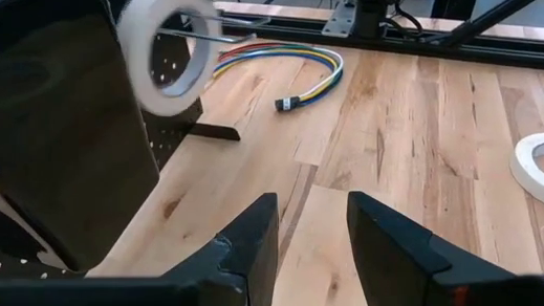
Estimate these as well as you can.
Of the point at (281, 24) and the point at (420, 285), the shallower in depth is the point at (420, 285).
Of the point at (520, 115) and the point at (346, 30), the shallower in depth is the point at (520, 115).
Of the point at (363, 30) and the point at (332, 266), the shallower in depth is the point at (332, 266).
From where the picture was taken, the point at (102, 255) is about 19 cm away.
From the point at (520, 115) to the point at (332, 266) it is 36 cm.
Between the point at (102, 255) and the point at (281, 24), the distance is 62 cm.
